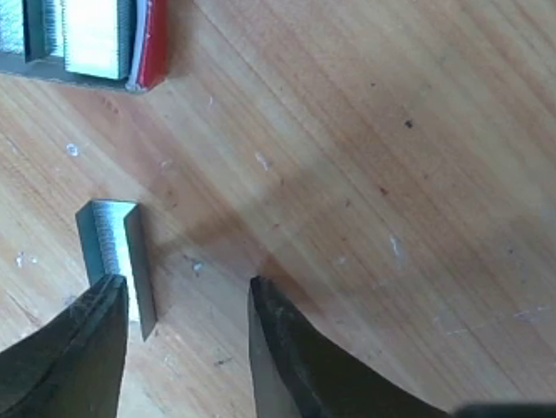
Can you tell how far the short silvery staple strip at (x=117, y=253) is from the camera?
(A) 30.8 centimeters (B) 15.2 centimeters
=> B
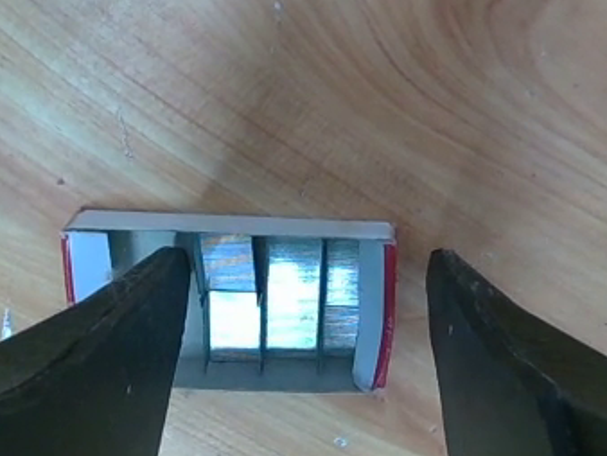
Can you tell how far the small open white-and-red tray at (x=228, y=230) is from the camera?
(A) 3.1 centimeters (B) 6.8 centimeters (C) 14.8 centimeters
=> C
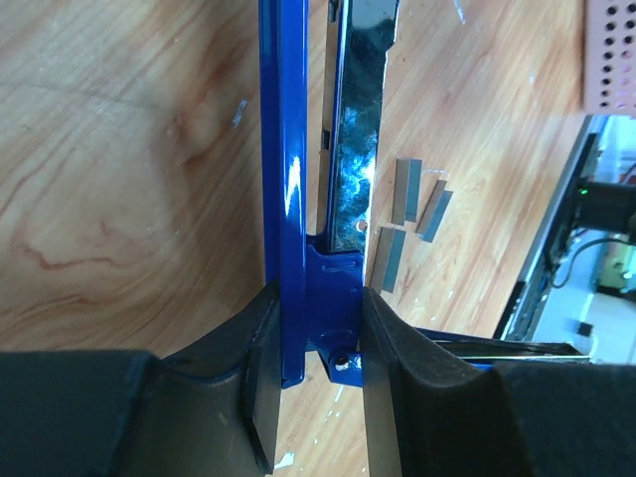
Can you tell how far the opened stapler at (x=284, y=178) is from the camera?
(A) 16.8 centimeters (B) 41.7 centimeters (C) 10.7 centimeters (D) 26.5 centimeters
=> C
